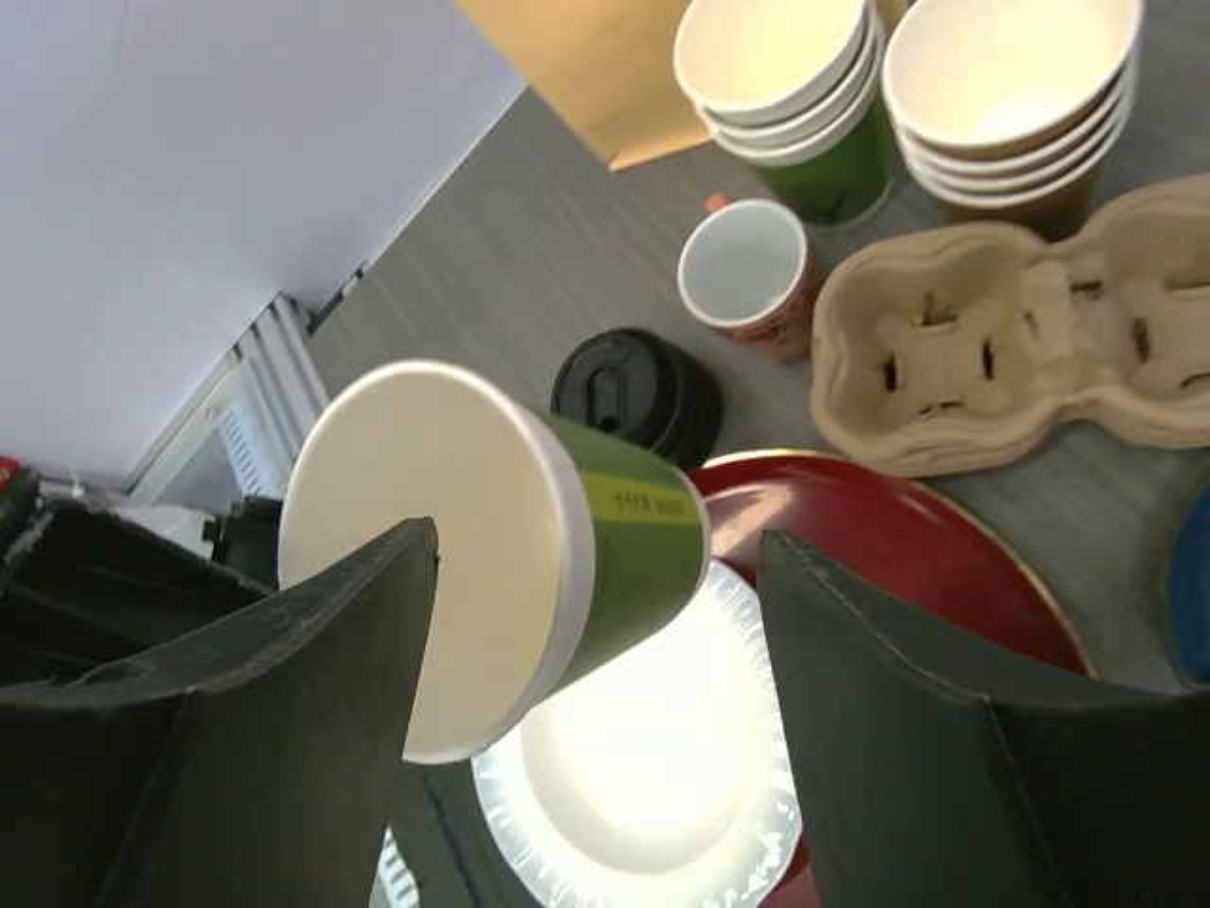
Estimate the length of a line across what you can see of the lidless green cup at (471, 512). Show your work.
True size ≈ 8.4 cm
Edge pixels: (372, 372), (585, 673)
Apparent size = √((585 − 372)² + (673 − 372)²) = 369 px
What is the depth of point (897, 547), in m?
0.383
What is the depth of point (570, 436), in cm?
16.7
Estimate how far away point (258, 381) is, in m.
0.707
